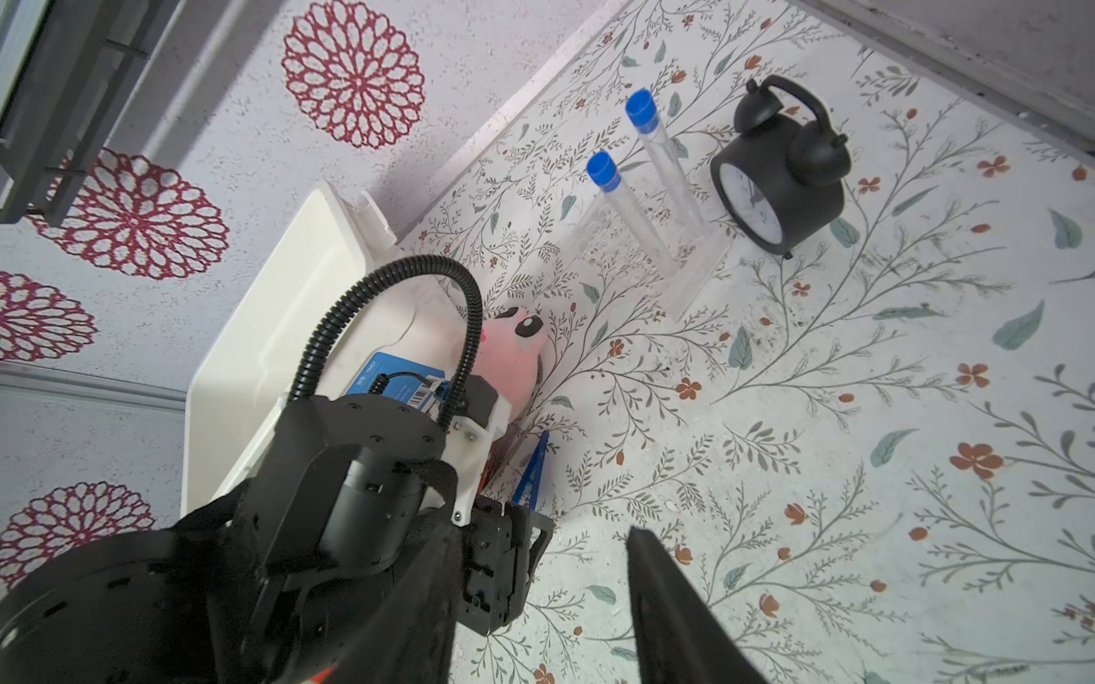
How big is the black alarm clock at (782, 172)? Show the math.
Actual size ≈ 11.4 cm
Opposite edges: (751, 240), (817, 97)
Size in pixels = √((817 − 751)² + (240 − 97)²) = 157 px
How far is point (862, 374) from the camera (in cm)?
25.6
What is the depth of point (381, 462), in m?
0.156
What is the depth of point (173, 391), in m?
0.799
